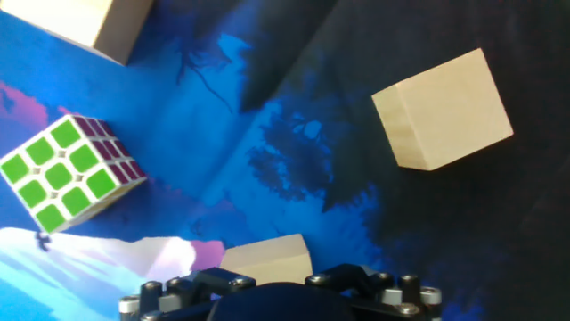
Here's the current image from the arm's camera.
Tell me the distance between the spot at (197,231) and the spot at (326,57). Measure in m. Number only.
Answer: 0.164
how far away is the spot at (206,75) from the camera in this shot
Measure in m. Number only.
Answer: 0.302
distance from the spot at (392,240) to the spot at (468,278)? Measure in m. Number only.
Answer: 0.068
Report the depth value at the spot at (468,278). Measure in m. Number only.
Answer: 0.315
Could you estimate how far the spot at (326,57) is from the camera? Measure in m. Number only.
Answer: 0.307
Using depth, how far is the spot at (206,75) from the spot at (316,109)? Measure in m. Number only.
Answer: 0.087
